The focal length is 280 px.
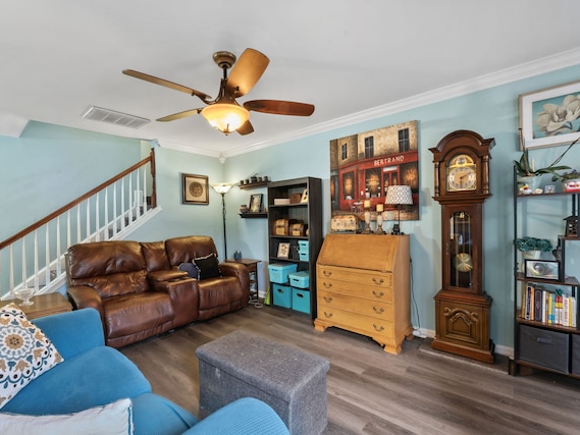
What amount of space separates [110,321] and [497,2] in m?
3.83

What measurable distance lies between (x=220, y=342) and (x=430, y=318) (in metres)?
2.17

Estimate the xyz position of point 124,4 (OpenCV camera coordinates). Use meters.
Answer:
(-0.93, -1.21, 1.57)

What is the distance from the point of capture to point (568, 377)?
207 cm

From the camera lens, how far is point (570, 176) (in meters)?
2.04

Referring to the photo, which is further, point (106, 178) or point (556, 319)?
point (106, 178)

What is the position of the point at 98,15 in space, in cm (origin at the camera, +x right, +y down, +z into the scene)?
(-114, -121, 166)

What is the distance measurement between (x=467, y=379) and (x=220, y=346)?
191cm

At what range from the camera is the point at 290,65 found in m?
2.21

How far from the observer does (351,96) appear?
9.22 feet

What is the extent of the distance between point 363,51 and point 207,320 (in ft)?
10.9

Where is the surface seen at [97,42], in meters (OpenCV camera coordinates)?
(-1.32, -1.20, 1.90)

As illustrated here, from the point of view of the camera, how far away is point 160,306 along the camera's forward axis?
2.95 meters

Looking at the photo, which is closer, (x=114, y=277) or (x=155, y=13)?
(x=155, y=13)

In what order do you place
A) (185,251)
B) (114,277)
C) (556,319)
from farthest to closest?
(185,251), (114,277), (556,319)

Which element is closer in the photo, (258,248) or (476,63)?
(476,63)

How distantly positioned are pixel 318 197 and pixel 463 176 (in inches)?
65.8

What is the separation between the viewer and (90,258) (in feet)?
10.2

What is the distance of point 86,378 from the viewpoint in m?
1.46

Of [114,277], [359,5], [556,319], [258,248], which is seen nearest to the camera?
[359,5]

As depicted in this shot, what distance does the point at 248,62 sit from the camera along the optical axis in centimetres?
166

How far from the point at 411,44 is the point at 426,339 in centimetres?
270

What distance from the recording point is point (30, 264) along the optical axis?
12.4 feet
